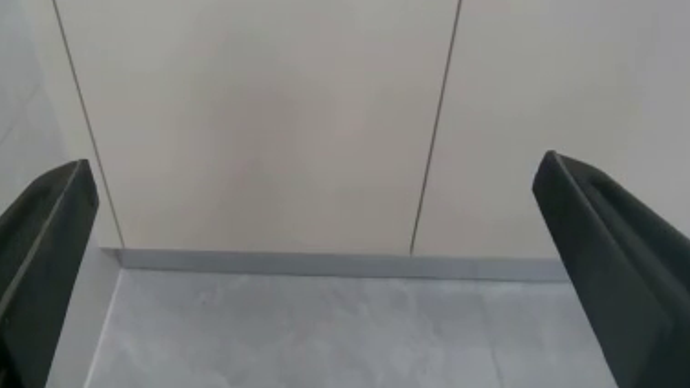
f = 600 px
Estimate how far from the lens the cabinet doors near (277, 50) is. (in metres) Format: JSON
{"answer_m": 0.574}

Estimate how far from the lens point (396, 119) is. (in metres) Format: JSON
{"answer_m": 0.635}

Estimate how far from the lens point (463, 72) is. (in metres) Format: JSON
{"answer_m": 0.601}

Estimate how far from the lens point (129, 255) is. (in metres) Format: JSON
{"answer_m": 0.823}

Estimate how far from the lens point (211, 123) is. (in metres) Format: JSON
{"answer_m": 0.627}

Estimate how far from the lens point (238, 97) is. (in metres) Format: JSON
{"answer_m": 0.608}

